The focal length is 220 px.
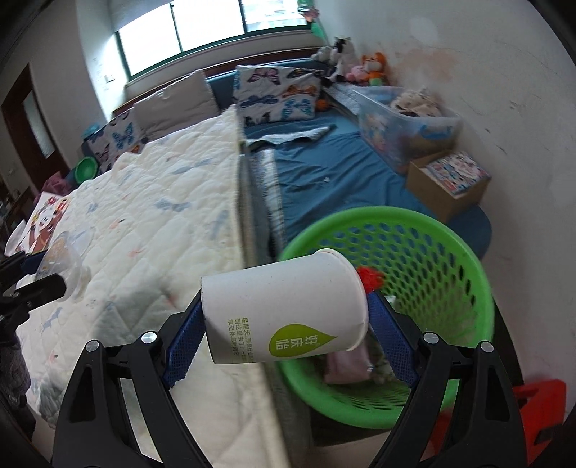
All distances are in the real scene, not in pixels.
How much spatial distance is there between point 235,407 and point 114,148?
1.875m

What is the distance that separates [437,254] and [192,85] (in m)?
1.618

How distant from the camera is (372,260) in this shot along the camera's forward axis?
13.69 inches

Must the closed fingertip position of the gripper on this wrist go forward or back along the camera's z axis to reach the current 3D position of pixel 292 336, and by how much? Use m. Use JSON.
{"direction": "back", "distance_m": 0.027}

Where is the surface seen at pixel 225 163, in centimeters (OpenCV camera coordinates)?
(-11.0, -11.8, 36.0)

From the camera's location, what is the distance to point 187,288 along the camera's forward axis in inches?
8.19

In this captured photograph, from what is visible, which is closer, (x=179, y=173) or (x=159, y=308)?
(x=159, y=308)

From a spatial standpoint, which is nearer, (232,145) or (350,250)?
(350,250)

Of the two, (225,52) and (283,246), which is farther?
(225,52)

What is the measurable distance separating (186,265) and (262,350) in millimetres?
164

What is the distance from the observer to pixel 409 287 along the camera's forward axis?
1.125ft

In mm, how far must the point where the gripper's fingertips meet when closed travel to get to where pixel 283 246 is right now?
504

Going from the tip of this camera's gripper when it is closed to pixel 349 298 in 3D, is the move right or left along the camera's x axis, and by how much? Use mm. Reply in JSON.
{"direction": "right", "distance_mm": 29}

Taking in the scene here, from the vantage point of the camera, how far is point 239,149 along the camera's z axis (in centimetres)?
39.1

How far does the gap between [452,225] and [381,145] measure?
1.386 feet

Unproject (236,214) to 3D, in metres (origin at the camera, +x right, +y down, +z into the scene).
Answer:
(-0.066, -0.023, 0.274)

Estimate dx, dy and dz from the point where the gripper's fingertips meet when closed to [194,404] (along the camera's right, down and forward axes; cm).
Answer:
(-8.0, 10.8, 0.2)

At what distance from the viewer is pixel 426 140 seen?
628mm

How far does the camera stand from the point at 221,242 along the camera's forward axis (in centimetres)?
24.3

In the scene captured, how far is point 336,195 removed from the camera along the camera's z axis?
72.7cm

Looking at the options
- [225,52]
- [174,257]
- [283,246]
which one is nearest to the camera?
[174,257]

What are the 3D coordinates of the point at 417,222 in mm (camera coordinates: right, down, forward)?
(177, -13, 273)

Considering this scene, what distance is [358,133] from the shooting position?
100.7 cm

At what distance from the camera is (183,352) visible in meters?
0.074

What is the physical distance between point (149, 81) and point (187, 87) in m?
1.011

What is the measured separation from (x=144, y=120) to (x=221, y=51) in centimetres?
106.0

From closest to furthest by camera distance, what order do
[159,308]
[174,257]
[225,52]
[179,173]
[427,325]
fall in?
[159,308], [174,257], [427,325], [179,173], [225,52]
